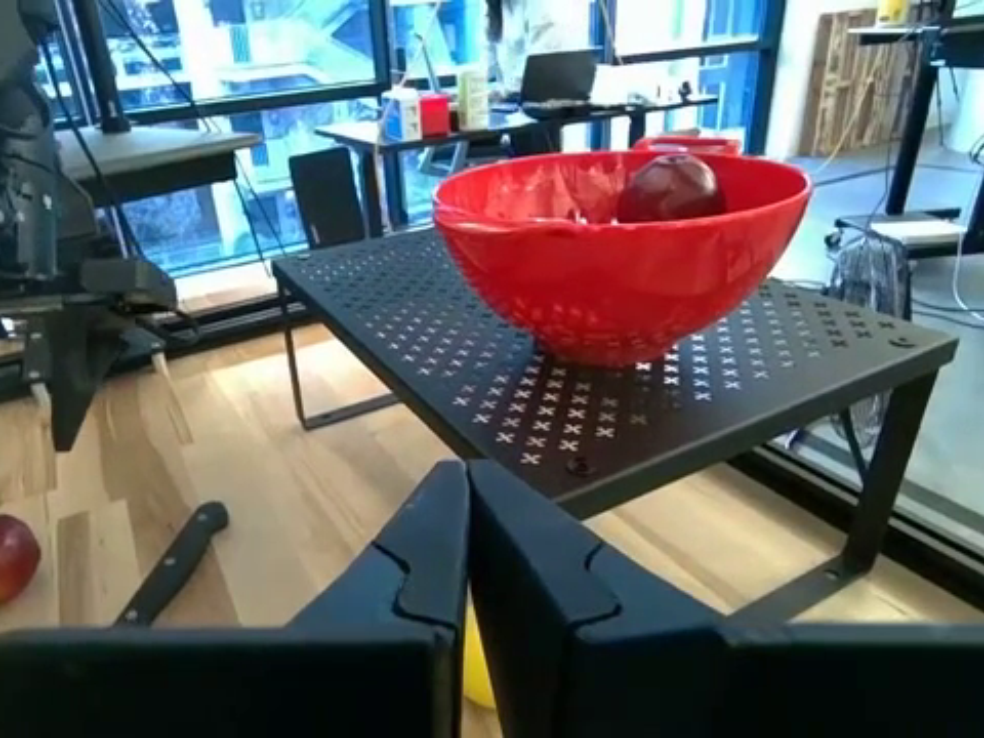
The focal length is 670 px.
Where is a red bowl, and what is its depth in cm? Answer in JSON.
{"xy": [609, 288], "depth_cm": 23.2}
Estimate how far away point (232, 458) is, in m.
0.494
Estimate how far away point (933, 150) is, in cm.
353.4
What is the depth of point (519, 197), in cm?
33.2
